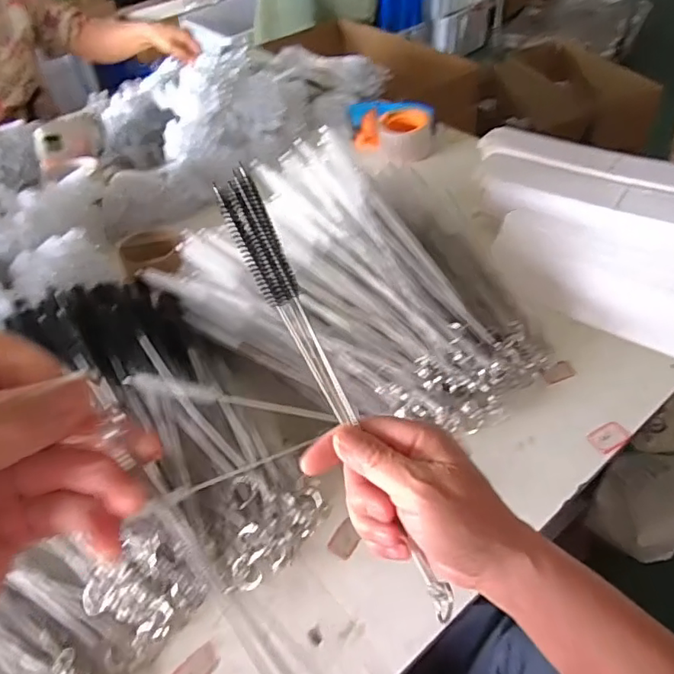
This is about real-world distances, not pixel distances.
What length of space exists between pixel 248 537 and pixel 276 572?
4.5 centimetres

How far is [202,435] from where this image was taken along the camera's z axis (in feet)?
1.660

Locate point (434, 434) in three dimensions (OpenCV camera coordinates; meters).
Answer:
(0.060, 0.060, 0.340)

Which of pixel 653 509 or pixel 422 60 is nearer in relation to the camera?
pixel 653 509

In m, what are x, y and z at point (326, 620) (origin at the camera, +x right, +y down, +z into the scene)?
(-0.008, 0.229, 0.446)

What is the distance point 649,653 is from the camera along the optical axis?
0.292 meters

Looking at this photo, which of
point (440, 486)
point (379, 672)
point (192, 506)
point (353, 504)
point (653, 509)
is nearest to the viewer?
point (440, 486)

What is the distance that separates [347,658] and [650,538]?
78.1cm

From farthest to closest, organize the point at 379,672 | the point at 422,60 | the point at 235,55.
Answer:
the point at 422,60 > the point at 235,55 > the point at 379,672

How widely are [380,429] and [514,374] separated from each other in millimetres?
267

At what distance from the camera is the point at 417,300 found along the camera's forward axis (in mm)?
559

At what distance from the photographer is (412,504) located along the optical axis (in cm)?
31.4

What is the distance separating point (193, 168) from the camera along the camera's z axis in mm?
843

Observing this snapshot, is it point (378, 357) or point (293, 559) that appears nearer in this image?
point (293, 559)

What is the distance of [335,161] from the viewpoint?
1.999ft

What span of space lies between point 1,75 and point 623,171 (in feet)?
3.573

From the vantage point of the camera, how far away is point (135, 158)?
91.1cm

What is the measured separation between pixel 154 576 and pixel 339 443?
0.210 meters

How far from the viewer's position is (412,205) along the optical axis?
675 mm

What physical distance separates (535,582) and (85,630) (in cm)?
34.9

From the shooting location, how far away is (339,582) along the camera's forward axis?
0.466 meters

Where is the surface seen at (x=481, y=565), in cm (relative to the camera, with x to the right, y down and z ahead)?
(8.1, 12.7, 30.7)

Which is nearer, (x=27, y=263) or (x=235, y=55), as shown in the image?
(x=27, y=263)
